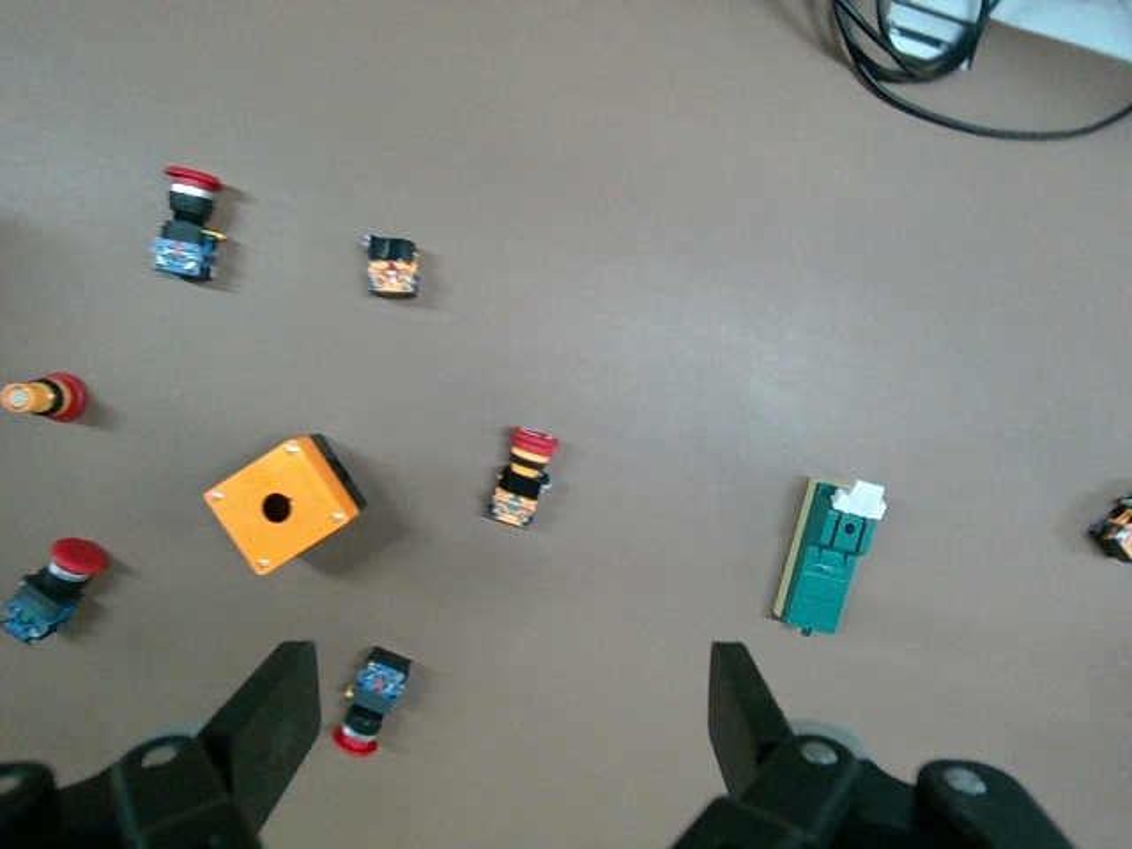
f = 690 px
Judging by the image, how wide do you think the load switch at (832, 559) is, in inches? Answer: around 2.1 in
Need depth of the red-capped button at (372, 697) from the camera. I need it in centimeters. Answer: around 54.1 cm
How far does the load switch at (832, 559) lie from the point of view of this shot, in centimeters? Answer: around 54.9 cm
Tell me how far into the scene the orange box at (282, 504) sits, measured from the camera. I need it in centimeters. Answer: around 50.3 cm
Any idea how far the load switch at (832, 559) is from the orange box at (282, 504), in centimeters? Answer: around 42.8 cm
